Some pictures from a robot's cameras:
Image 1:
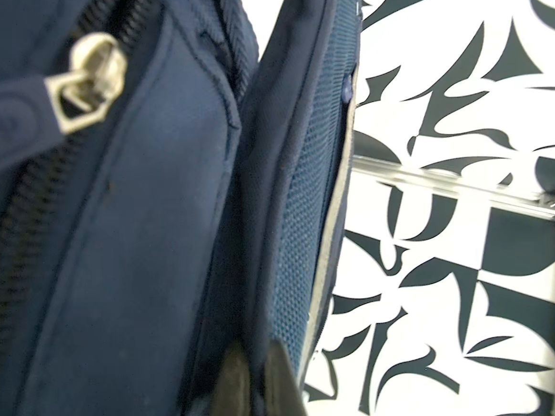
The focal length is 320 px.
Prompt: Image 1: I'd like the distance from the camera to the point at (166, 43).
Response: 6.7 centimetres

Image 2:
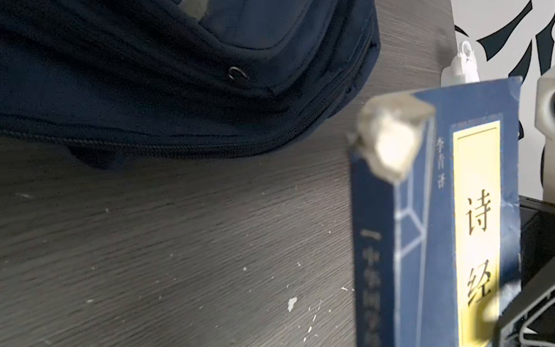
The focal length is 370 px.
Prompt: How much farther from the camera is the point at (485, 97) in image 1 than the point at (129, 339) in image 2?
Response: 26.5 centimetres

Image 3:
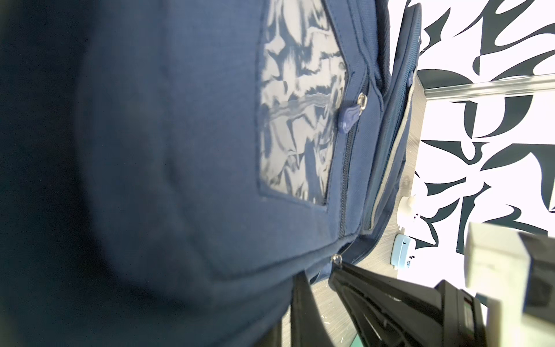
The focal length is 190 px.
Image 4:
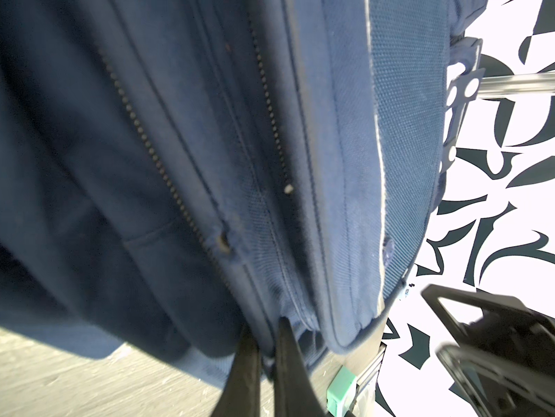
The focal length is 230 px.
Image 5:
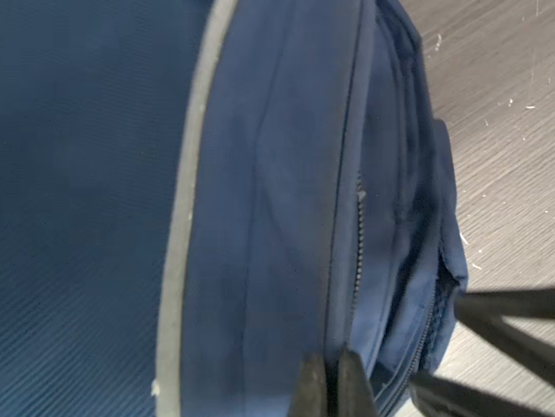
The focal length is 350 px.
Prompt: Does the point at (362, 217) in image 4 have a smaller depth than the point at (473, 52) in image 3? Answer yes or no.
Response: Yes

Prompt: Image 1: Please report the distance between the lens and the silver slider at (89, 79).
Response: 5.5 centimetres

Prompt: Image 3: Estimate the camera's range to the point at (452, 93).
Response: 64.8 centimetres

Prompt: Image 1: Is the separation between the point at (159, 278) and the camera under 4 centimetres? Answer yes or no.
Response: No

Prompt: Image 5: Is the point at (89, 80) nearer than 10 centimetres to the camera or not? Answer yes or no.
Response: No

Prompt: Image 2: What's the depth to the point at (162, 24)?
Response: 17.7 centimetres

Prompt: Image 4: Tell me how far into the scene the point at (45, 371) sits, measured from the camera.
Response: 11.7 centimetres

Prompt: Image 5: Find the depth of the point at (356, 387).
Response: 7.9 centimetres

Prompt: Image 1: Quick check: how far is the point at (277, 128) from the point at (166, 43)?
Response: 3.4 centimetres

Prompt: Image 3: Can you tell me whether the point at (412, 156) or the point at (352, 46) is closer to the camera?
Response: The point at (352, 46)

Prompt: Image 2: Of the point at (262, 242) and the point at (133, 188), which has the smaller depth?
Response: The point at (133, 188)

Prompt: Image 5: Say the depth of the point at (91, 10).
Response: 15.2 centimetres

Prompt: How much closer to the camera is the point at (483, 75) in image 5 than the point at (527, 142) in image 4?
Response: 35.2 centimetres

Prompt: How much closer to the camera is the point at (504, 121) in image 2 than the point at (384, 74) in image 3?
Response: 2.9 centimetres

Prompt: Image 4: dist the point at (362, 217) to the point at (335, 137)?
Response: 3.6 centimetres

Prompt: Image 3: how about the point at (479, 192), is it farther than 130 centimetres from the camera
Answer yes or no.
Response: No

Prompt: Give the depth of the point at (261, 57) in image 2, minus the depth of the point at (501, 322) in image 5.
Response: 7.8 centimetres

